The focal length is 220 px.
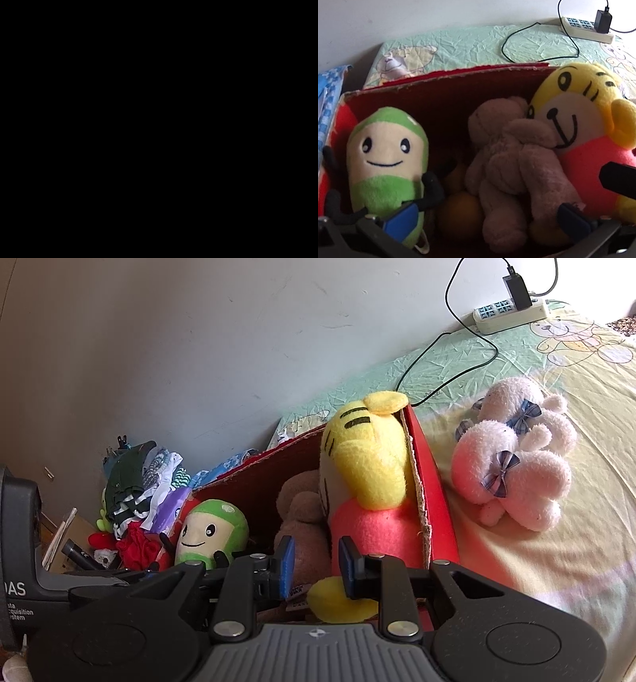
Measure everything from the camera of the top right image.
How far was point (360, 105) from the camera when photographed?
22.1cm

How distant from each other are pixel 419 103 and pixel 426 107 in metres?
0.010

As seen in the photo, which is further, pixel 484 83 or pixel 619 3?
pixel 619 3

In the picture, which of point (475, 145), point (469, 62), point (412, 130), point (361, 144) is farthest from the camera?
point (469, 62)

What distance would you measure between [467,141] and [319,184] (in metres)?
0.193

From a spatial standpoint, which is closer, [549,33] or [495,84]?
[495,84]

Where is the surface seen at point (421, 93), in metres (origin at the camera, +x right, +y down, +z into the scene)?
(-0.058, -0.038, 0.229)

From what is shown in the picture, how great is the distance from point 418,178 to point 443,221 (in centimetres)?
6.1

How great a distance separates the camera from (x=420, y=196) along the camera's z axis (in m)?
0.165

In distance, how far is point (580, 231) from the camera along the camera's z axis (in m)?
0.092

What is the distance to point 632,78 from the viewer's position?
1.461ft

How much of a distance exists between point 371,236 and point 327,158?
11.7 cm

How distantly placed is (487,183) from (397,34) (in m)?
0.557

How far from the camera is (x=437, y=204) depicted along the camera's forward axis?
0.159 meters

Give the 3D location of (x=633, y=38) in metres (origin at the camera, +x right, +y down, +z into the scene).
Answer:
(0.605, -0.382, 0.664)

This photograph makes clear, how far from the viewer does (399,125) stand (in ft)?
0.588

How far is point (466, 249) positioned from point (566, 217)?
141mm

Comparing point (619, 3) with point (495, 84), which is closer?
point (495, 84)

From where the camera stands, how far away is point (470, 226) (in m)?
0.193

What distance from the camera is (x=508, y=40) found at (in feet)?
1.766

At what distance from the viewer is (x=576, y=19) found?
0.590 m

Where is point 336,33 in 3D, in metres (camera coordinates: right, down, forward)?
(-0.417, -0.295, 0.514)

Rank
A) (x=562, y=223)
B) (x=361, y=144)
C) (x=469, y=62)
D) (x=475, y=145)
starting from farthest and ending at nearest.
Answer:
1. (x=469, y=62)
2. (x=475, y=145)
3. (x=361, y=144)
4. (x=562, y=223)
